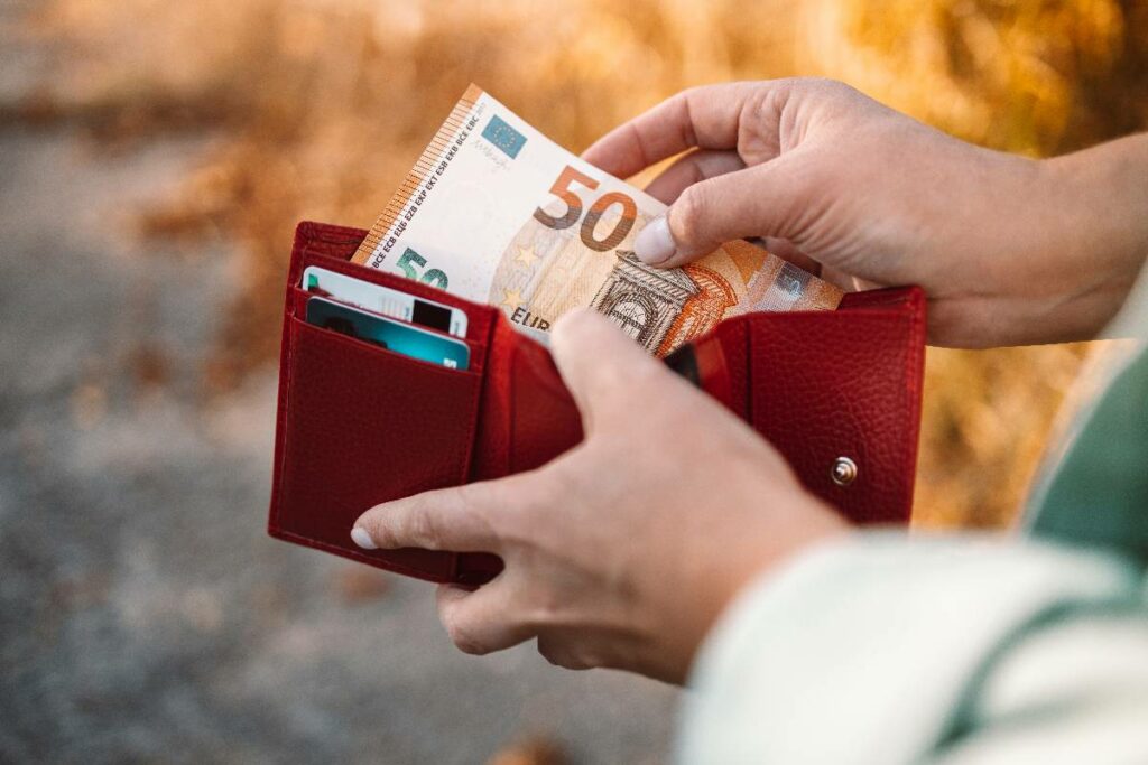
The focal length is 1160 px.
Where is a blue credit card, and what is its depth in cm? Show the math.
Position in the image: (388, 334)
Edge pixels: (306, 307), (470, 360)
Span in pixels = √((470 − 306)² + (360 − 307)²) = 172 px
Physical span ≈ 5.1 cm
Depth = focal length × physical span / span in pixels = 1160 × 5.1 / 172 = 34.4 cm
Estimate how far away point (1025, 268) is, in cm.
37.5
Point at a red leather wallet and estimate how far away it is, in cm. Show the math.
Position in the image: (534, 416)
Edge pixels: (277, 425), (919, 392)
Span in pixels = √((919 − 277)² + (425 − 392)²) = 643 px
Physical span ≈ 19.2 cm
Depth = focal length × physical span / span in pixels = 1160 × 19.2 / 643 = 34.6 cm
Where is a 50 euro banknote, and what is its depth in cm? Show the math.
Position in the image: (561, 236)
Edge pixels: (401, 188), (835, 305)
Span in pixels = √((835 − 401)² + (305 − 188)²) = 449 px
Physical span ≈ 15.5 cm
Depth = focal length × physical span / span in pixels = 1160 × 15.5 / 449 = 40.0 cm
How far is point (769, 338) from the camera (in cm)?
33.9
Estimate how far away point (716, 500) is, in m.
0.263
